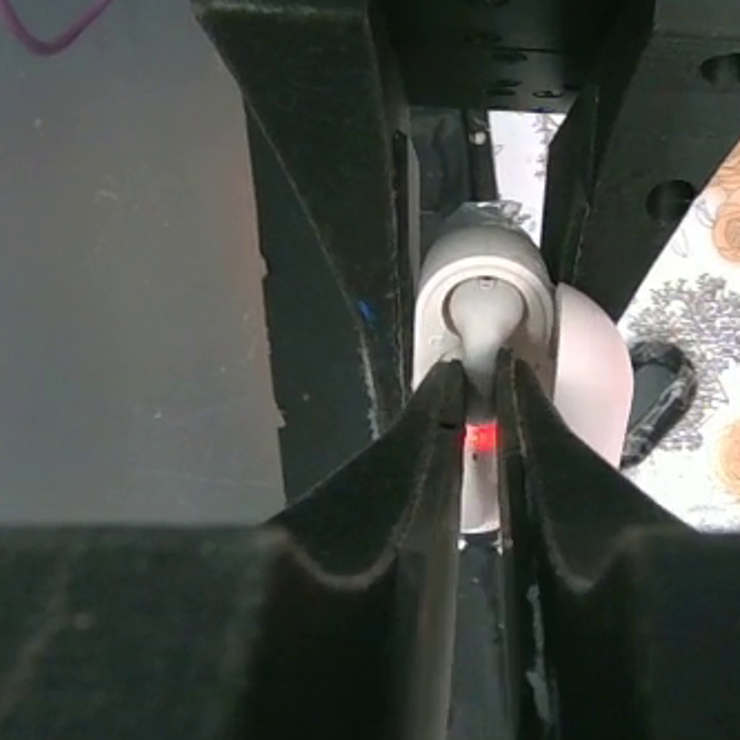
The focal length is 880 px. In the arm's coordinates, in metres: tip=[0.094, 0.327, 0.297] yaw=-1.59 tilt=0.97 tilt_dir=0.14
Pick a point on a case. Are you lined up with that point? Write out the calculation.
Case: at (447, 281)
Spot straight below the gripper: (618, 352)
Offset right in the image ≈ -0.005 m
Offset up in the image ≈ 0.017 m
Image right, in the arm's axes = (cos(yaw), sin(yaw)) = (cos(-1.59), sin(-1.59)) = (-0.019, -1.000)
Image up, in the arm's axes = (-sin(yaw), cos(yaw)) = (1.000, -0.019)
Move = offset right × image right + offset up × image up = -0.005 × (-0.019, -1.000) + 0.017 × (1.000, -0.019) = (0.017, 0.005) m
New position = tip + move = (0.094, 0.327) + (0.017, 0.005) = (0.111, 0.332) m
Distance to move = √(0.017² + 0.005²) = 0.018 m
Lined up (within 0.02 m)? 0.018 < 0.02, so yes
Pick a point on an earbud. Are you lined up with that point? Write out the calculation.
Earbud: at (485, 310)
Spot straight below the gripper: (618, 352)
Offset right in the image ≈ 0.001 m
Offset up in the image ≈ 0.012 m
Image right, in the arm's axes = (cos(yaw), sin(yaw)) = (cos(-1.59), sin(-1.59)) = (-0.019, -1.000)
Image up, in the arm's axes = (-sin(yaw), cos(yaw)) = (1.000, -0.019)
Move = offset right × image right + offset up × image up = 0.001 × (-0.019, -1.000) + 0.012 × (1.000, -0.019) = (0.012, -0.001) m
New position = tip + move = (0.094, 0.327) + (0.012, -0.001) = (0.106, 0.326) m
Distance to move = √(0.012² + (-0.001)²) = 0.012 m
Lined up (within 0.02 m)? 0.012 < 0.02, so yes
